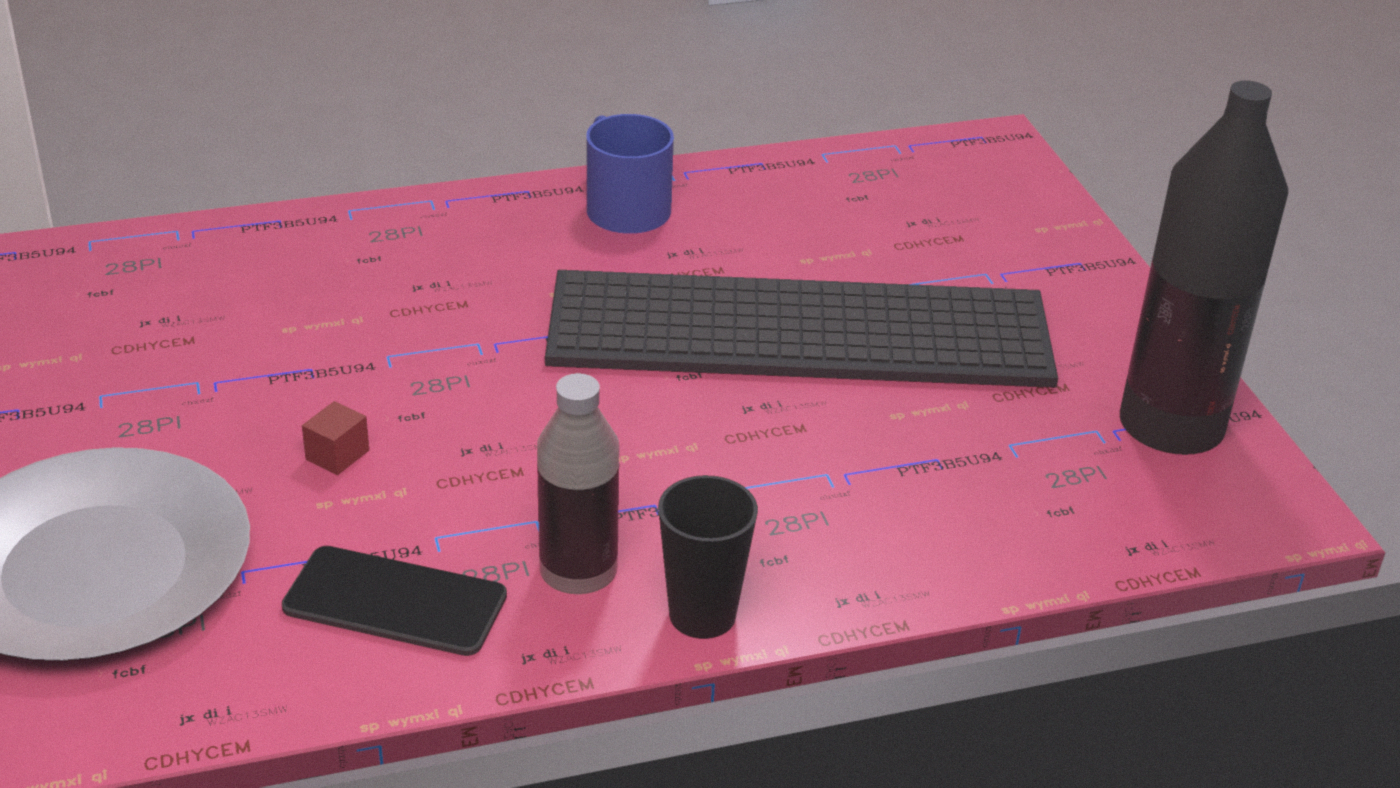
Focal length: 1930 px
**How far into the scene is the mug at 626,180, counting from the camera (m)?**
Approximately 1.76 metres.

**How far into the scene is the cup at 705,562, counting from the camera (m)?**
Approximately 1.33 metres.

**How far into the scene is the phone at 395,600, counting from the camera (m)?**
Approximately 1.39 metres.

